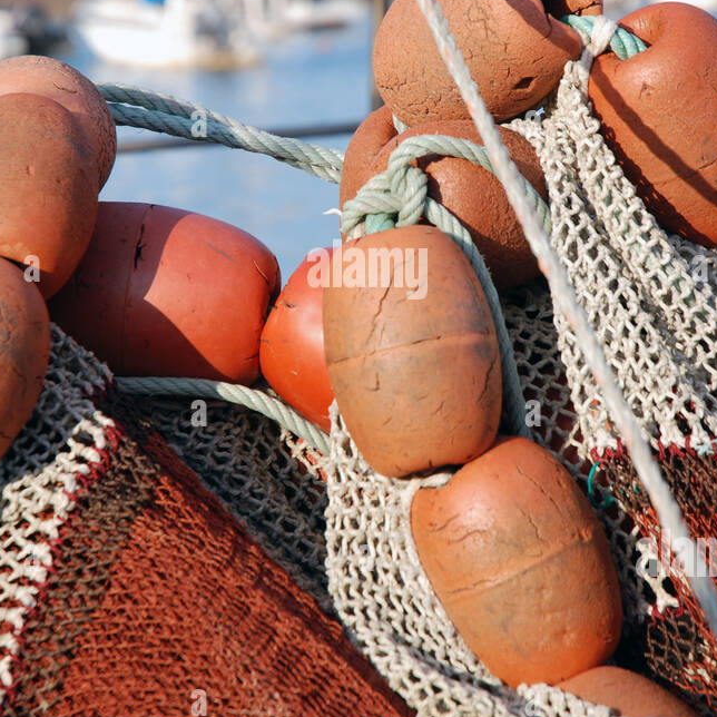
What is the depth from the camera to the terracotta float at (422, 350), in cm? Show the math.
Opposite edges: (411, 226), (411, 475)
Real size across the view: about 35.6 cm
Size in the image = 475 - 226 = 249 px
Focal length: about 1310 px
Distance from the camera = focal length * real size / size in the image = 1310 * 35.6 / 249 = 187.3 cm
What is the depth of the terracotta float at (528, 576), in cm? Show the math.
Opposite edges: (467, 463), (579, 674)
Real size across the view: about 33.6 cm
Size in the image = sqrt((579 - 467)^2 + (674 - 463)^2) = 239 px
Distance from the camera = focal length * real size / size in the image = 1310 * 33.6 / 239 = 184.2 cm
